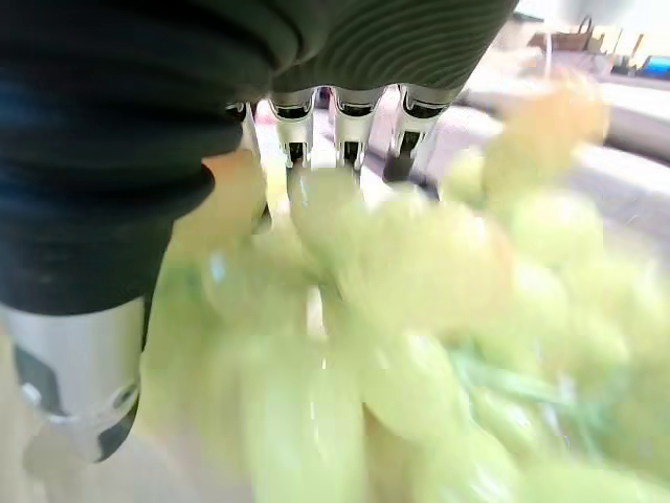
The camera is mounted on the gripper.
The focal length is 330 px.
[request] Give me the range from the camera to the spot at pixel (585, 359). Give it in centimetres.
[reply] 10.4
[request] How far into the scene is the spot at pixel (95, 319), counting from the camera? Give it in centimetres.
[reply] 6.3
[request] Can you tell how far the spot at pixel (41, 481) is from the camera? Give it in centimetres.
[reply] 8.1
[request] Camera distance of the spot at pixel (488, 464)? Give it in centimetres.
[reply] 8.0
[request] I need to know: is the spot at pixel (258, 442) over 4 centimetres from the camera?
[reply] yes
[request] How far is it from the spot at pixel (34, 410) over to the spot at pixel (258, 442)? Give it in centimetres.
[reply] 5.7
